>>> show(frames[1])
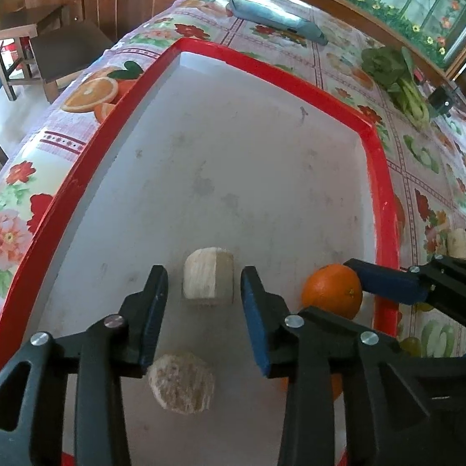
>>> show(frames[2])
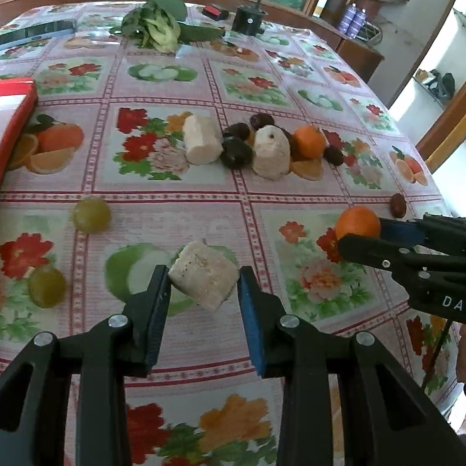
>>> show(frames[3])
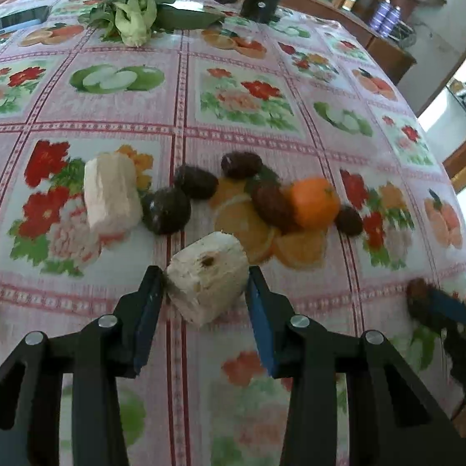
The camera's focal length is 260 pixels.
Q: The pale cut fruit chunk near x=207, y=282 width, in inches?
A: Approx. 1.7 in
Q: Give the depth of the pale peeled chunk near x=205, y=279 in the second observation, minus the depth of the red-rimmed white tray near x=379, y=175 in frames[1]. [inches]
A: -2.6 in
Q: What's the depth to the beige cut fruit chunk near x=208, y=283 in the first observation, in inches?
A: Approx. 4.2 in
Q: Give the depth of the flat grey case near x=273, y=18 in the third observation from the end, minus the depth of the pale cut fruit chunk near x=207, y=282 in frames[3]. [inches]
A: 7.9 in
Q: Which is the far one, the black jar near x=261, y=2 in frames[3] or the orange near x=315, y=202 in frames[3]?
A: The black jar
